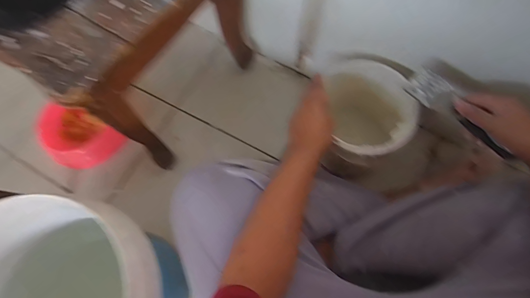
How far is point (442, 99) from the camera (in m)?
0.463
